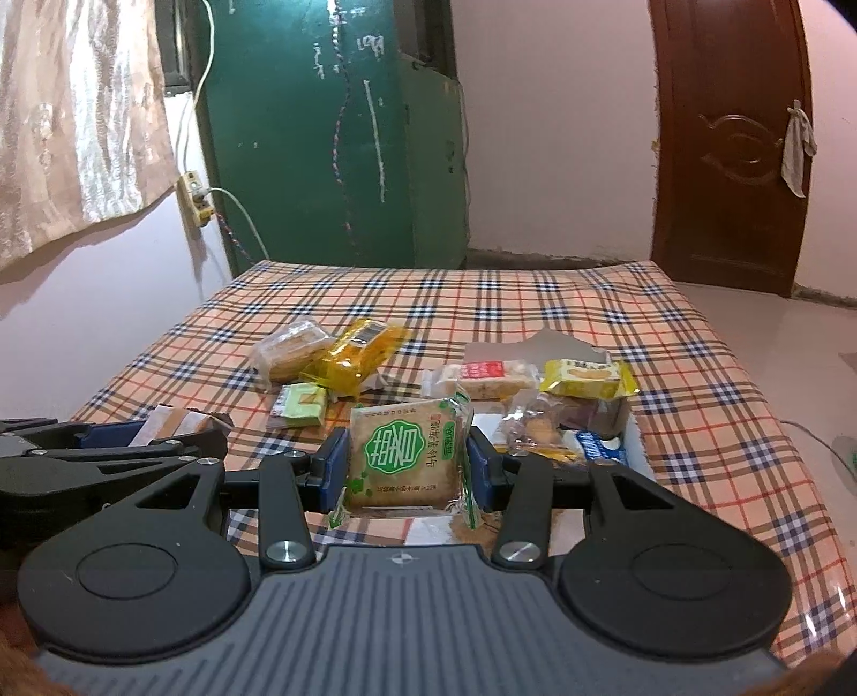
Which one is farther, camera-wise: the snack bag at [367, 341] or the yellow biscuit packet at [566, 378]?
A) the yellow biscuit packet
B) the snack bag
B
